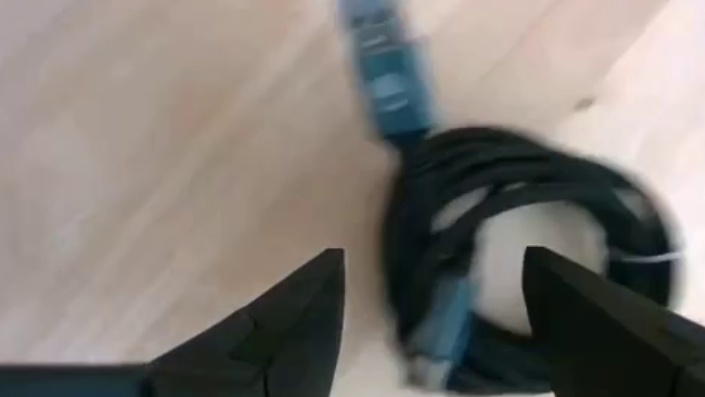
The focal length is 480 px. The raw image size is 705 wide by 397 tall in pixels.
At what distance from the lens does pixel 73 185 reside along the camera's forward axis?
100 millimetres

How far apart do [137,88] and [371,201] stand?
56mm

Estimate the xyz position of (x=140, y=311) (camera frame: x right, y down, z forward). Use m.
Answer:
(-0.046, 0.024, 0.108)

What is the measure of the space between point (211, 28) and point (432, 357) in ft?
0.305

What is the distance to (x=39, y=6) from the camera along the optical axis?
9.3cm

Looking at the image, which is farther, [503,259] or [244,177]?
[503,259]

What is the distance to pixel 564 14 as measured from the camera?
0.400 feet

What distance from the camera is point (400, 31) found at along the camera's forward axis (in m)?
0.111

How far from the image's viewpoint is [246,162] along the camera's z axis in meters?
0.108

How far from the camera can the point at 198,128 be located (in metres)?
0.104

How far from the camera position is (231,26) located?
0.102 metres

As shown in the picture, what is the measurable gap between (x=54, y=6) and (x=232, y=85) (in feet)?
0.115

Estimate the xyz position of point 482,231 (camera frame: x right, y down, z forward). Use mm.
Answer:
(35, 9, 126)

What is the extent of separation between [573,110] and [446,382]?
0.081m

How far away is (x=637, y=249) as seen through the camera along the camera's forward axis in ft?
0.438

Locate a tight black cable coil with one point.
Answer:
(417, 234)
